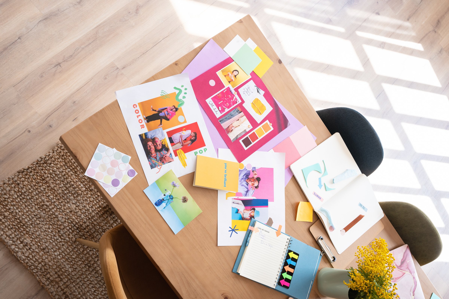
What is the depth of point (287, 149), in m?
1.130
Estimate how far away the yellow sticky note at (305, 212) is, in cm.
110.2
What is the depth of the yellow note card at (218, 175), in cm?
101.9
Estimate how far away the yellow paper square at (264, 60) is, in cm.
117.1
